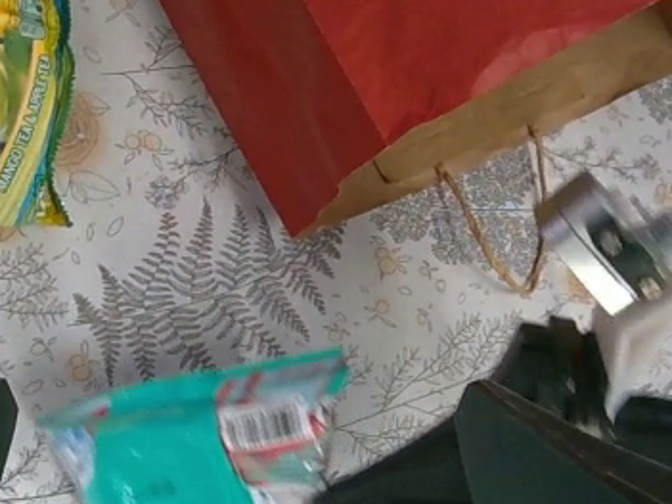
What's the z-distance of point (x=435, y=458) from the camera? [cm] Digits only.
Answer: 29
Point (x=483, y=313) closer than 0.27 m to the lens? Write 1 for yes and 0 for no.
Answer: 0
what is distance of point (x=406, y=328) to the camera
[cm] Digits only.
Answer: 44
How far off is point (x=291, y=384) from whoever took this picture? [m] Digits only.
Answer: 0.31
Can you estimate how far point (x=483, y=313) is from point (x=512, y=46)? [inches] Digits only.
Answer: 8
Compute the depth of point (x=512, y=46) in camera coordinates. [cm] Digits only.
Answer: 29
